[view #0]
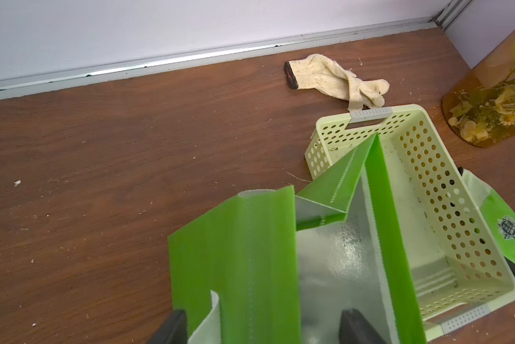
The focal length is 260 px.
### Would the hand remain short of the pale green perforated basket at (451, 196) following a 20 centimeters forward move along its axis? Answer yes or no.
yes

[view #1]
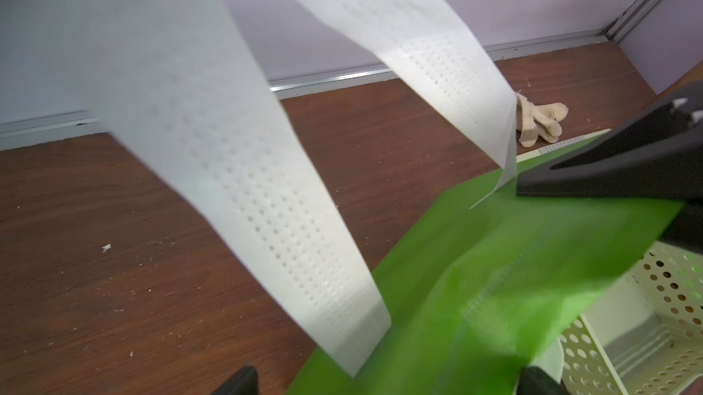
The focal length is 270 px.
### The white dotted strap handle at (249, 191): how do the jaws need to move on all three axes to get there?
left by 3.1 centimeters / up by 6.6 centimeters / back by 0.5 centimeters

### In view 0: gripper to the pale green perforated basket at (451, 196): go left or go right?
right

